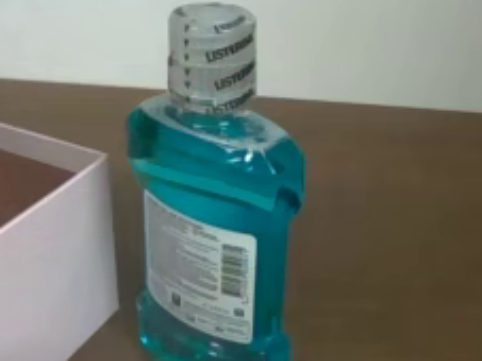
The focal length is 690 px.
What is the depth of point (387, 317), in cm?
37.8
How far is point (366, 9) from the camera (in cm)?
59.4
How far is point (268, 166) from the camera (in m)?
0.252
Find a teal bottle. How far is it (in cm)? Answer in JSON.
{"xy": [217, 160], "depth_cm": 25.3}
